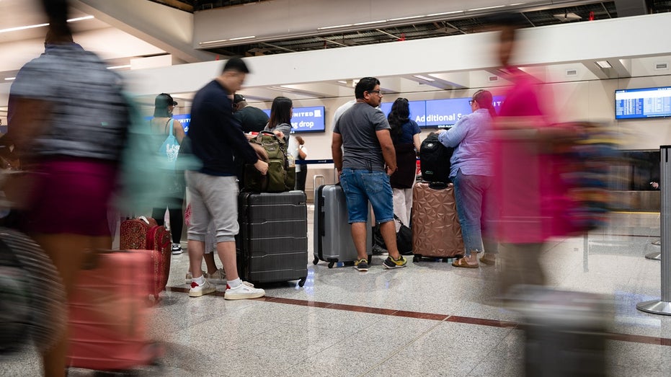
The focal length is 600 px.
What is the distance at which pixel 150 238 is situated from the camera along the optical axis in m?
4.23

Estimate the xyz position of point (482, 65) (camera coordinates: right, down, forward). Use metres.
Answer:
(2.33, -1.96, 9.48)

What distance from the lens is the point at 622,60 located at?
12141 millimetres

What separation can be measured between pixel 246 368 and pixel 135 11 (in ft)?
41.4

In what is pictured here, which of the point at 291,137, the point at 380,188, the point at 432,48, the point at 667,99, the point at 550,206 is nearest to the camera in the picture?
the point at 550,206

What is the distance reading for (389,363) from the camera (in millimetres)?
2707

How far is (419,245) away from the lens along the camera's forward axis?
19.2 feet

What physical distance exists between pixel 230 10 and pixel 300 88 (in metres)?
2.64

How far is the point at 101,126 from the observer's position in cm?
192

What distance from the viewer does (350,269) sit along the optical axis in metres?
5.49

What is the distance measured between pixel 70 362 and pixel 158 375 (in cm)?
45

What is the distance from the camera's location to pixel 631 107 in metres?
12.8

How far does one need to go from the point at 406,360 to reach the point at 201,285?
206 cm

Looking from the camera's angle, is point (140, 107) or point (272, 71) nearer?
point (140, 107)

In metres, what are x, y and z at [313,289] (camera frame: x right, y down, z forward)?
(-0.17, 0.77, 4.56)

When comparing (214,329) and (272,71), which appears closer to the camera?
(214,329)

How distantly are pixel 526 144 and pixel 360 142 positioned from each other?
11.3 ft

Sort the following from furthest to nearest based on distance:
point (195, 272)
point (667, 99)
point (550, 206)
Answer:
point (667, 99), point (195, 272), point (550, 206)

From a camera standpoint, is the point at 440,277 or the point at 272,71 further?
the point at 272,71

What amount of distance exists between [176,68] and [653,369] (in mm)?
11128

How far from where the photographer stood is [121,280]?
2033 mm

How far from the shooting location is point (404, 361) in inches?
108

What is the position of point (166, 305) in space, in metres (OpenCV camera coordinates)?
(-1.13, 0.79, 4.02)
